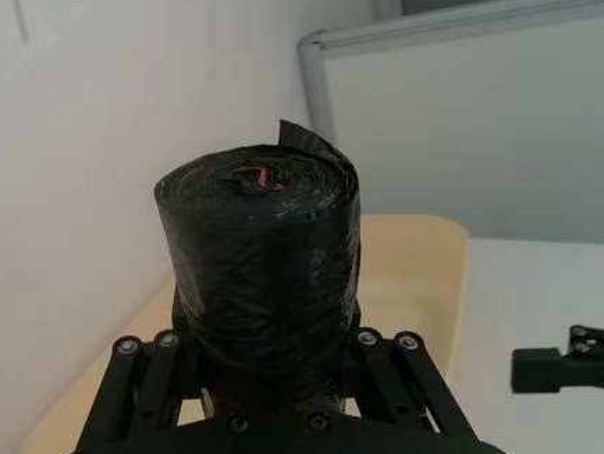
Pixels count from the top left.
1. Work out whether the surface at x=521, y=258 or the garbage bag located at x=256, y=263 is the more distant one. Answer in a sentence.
Between the garbage bag located at x=256, y=263 and the surface at x=521, y=258, the one that lies farther from the camera is the surface at x=521, y=258.
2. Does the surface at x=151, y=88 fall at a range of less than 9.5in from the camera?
no
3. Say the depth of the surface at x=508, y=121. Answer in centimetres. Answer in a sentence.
The z-distance from the camera to the surface at x=508, y=121 is 73.4cm.
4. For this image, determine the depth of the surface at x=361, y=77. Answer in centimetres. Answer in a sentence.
The estimated depth of the surface at x=361, y=77 from the camera is 77.6cm.
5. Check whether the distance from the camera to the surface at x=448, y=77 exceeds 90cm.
no
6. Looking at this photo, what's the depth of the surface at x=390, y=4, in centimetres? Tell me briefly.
The surface at x=390, y=4 lies at roughly 107.4cm from the camera.
